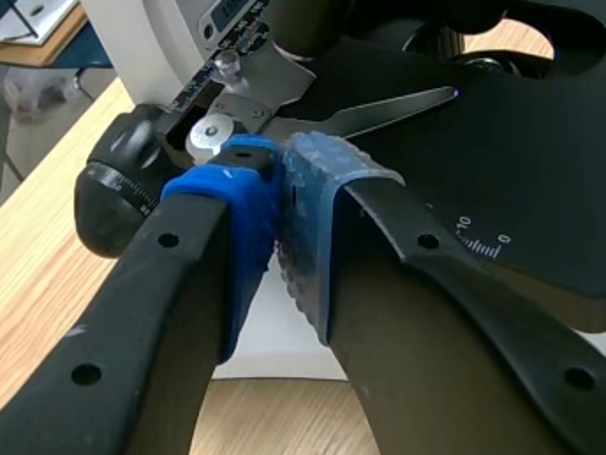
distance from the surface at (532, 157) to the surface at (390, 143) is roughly 35 mm
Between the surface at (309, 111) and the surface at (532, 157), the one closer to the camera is the surface at (532, 157).
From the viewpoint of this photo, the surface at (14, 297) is 439 mm away.
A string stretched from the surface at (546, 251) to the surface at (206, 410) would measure 243 mm.
